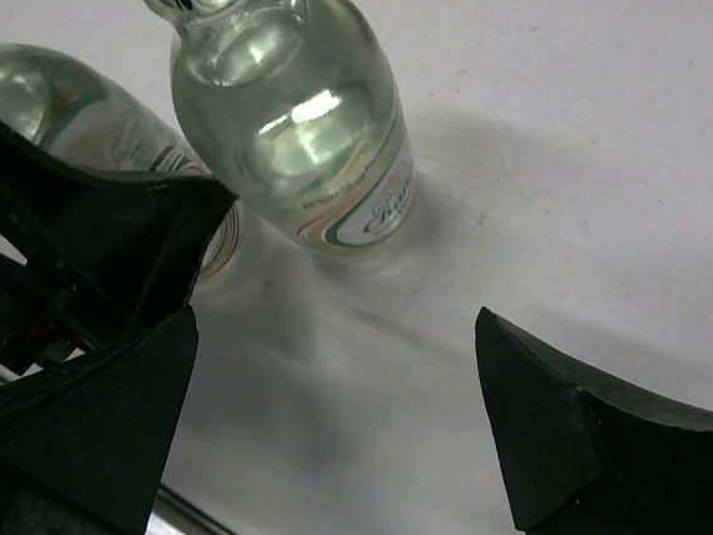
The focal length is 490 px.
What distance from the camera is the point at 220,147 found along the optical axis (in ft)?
0.427

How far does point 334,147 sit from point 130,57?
23.4cm

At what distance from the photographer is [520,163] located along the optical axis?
231 millimetres

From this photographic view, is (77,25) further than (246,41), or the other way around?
(77,25)

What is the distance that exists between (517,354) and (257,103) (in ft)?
0.279

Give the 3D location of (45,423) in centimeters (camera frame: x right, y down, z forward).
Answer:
(-5.1, 2.6, 7.9)

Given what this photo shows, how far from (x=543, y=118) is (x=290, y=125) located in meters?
0.157

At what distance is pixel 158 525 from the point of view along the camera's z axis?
23.1 cm

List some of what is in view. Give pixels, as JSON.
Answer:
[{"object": "glass bottle", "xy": [298, 132]}]

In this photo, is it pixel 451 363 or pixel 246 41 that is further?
pixel 451 363

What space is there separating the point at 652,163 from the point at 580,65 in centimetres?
5.9

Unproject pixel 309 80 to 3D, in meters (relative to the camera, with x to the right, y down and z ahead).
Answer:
(-0.012, -0.046, 0.119)

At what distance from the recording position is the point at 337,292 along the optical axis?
0.238 m

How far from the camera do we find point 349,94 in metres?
0.127

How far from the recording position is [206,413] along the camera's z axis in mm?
240

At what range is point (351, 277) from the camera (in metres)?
0.238

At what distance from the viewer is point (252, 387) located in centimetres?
23.7

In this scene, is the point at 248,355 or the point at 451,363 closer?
the point at 451,363
